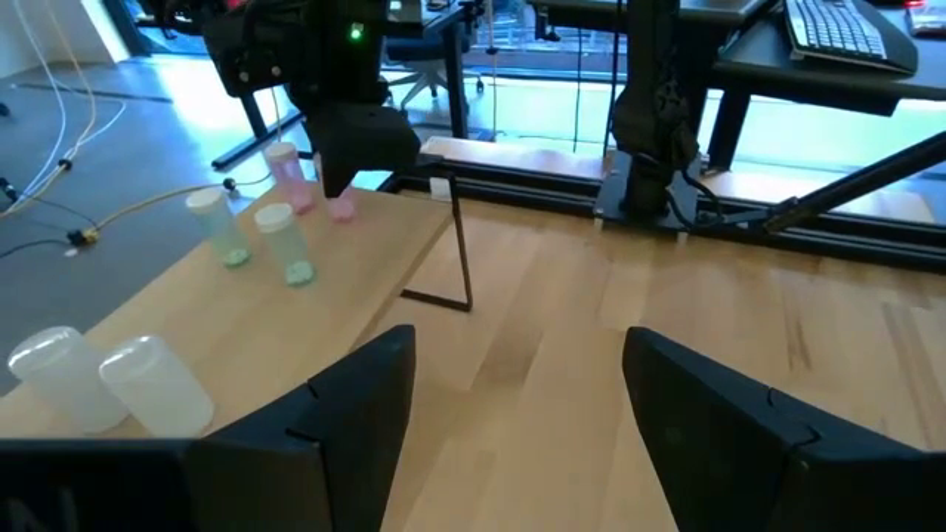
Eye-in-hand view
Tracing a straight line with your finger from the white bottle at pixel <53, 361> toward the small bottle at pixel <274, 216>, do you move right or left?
Right.

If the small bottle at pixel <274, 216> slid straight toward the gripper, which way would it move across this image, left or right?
Right.

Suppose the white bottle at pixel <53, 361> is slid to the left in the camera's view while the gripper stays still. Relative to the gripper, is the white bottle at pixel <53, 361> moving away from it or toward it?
Away from it.

